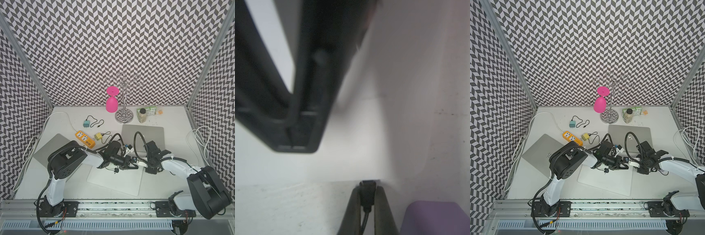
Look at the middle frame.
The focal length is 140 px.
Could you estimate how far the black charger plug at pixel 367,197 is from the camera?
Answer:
About 0.086 meters.
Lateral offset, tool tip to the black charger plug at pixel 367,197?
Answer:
0.008 meters to the right.
